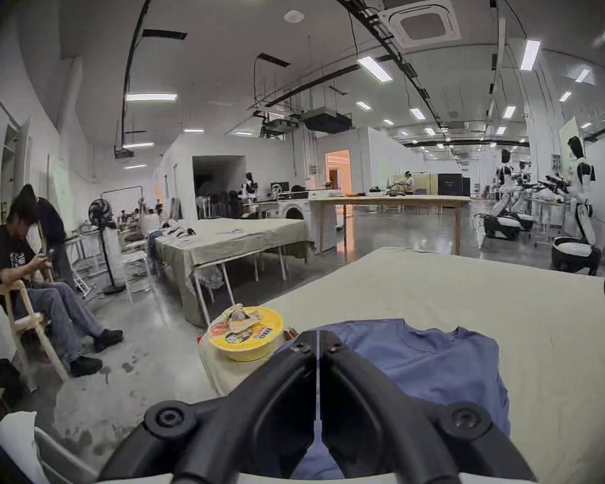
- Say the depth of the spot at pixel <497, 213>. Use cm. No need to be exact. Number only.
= 255
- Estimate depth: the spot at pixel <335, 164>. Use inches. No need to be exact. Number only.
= 316
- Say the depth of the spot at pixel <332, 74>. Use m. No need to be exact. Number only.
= 3.95
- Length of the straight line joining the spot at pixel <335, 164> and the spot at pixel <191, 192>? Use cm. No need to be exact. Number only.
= 550
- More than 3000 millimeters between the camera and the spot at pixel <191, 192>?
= Yes.
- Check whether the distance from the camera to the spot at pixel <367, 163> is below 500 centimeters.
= No.
